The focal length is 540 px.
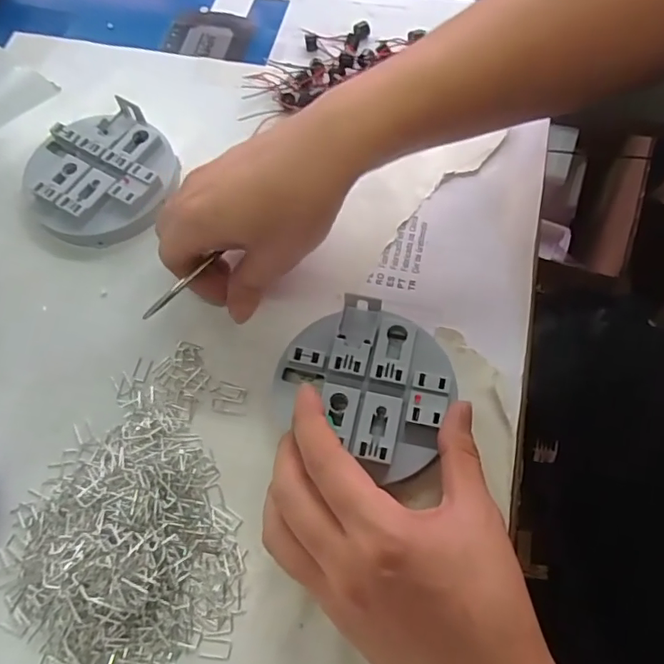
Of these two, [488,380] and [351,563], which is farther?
[488,380]

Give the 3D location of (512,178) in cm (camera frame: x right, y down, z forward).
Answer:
(12.2, -10.4, 36.4)

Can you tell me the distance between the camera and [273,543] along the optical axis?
25.4 centimetres

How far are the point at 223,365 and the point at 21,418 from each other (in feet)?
0.41

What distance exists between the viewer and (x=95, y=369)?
13.20 inches

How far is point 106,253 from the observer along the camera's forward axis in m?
0.36

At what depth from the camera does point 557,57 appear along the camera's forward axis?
0.894 ft

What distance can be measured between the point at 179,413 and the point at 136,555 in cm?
8.0

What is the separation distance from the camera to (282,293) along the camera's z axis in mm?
347

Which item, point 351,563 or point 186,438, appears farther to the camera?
point 186,438

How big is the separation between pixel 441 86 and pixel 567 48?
68mm

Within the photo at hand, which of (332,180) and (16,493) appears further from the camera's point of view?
(16,493)

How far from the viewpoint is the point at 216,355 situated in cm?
33.4

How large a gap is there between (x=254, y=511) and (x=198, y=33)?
38.3cm

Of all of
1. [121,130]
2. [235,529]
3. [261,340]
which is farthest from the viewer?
[121,130]

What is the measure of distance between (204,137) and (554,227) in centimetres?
73.5

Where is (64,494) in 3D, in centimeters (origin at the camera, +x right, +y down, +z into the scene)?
(-14.7, 9.0, 29.8)

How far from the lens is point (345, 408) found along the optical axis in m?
0.30

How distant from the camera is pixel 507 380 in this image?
315mm

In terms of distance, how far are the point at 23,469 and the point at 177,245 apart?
0.16 meters

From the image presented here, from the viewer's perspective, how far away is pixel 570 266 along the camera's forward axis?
756 millimetres

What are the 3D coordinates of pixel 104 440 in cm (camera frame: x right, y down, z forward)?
(-13.2, 6.3, 31.2)

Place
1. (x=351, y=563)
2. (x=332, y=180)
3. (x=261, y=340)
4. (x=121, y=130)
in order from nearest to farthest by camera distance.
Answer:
(x=351, y=563) → (x=332, y=180) → (x=261, y=340) → (x=121, y=130)
